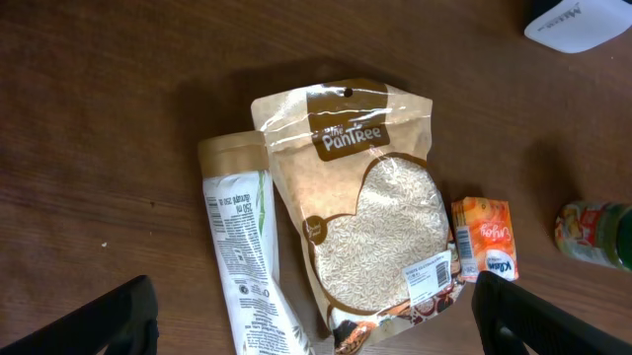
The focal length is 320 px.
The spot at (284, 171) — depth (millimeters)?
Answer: 256 mm.
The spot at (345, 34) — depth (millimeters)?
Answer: 288 mm.
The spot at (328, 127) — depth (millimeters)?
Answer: 268 mm.
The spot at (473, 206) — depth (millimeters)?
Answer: 299 mm.
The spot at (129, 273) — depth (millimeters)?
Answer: 234 mm.
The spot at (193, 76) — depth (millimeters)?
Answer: 248 mm.
